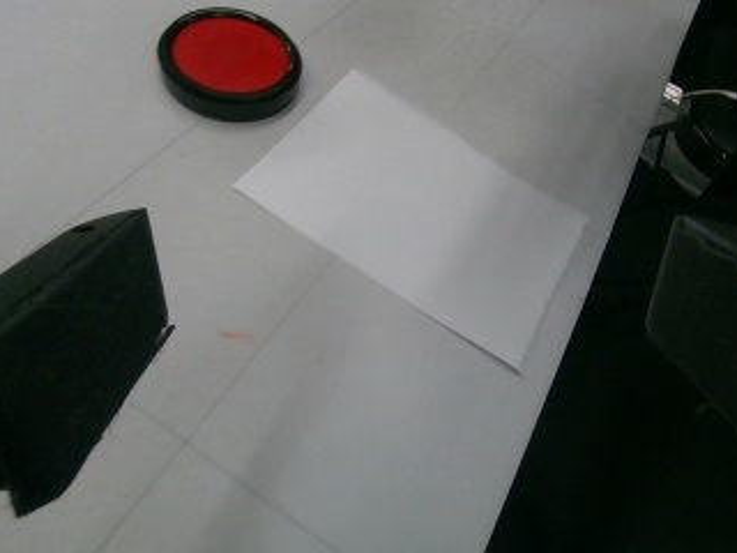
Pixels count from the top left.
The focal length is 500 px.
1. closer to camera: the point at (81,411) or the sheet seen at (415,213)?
The point at (81,411) is closer.
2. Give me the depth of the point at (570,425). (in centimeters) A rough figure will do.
Roughly 23 centimeters from the viewpoint.
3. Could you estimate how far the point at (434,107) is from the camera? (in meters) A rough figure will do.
The camera is 0.28 meters from the point at (434,107).
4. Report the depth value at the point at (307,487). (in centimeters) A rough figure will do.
The depth is 17 centimeters.
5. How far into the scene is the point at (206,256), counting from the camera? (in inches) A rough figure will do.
It's roughly 8 inches from the lens.
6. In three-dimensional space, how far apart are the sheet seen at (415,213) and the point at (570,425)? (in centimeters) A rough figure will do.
About 12 centimeters, straight-line.
